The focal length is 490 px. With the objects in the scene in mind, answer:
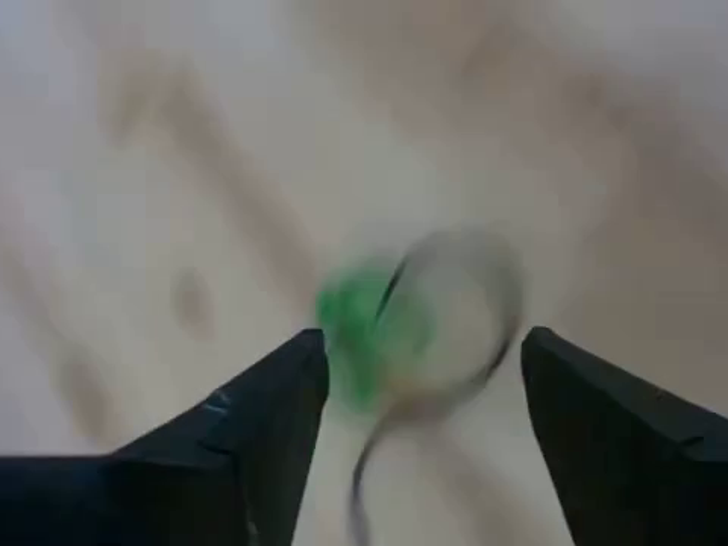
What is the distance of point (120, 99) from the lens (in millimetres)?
195

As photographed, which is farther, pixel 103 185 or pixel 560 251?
pixel 103 185

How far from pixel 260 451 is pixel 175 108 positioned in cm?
15.7

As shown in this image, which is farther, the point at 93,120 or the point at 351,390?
the point at 93,120

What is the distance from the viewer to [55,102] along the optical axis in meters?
0.209

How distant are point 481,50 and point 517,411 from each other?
105 mm

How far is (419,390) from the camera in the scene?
0.494 feet

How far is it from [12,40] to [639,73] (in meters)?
0.247

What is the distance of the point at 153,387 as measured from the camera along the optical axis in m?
0.190

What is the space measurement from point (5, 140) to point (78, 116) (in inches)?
1.74

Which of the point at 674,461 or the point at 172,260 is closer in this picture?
the point at 674,461

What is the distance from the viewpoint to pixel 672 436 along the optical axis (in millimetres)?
61

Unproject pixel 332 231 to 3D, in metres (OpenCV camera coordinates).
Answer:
(-0.010, -0.013, 0.161)

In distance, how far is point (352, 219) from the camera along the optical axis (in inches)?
6.24

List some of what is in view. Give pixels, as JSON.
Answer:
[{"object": "green band", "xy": [358, 326]}]

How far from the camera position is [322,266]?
16.3 cm

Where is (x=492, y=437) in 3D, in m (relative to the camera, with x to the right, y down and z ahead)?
(0.037, 0.048, 0.142)

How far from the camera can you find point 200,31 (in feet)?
0.592
